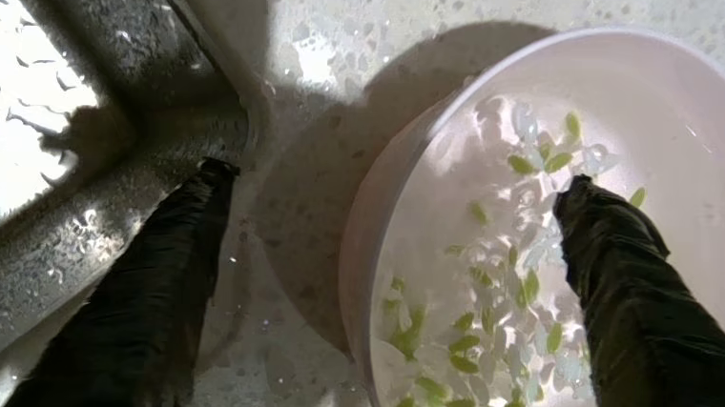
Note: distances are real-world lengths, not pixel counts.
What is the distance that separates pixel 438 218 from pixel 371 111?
0.134 ft

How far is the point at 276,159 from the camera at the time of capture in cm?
17.7

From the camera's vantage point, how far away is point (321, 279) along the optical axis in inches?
7.39

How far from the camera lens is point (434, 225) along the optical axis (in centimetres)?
17.0

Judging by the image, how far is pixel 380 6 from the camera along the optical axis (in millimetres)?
187

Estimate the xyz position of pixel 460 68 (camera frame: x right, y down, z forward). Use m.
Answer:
(0.031, -0.042, 0.200)

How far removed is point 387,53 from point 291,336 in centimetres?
8.9

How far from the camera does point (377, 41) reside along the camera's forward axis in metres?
0.187

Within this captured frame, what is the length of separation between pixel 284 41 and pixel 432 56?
48 mm

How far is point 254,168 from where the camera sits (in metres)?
0.175

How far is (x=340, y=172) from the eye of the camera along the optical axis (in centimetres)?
18.7

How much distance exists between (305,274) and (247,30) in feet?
0.233

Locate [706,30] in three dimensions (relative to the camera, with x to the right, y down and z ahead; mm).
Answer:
(127, -64, 240)

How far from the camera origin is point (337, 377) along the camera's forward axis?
0.192 m

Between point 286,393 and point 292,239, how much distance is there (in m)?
0.047

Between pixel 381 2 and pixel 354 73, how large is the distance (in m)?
0.022

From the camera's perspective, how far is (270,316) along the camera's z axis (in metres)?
0.181

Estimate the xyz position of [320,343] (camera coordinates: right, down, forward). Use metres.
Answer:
(-0.013, 0.043, 0.189)
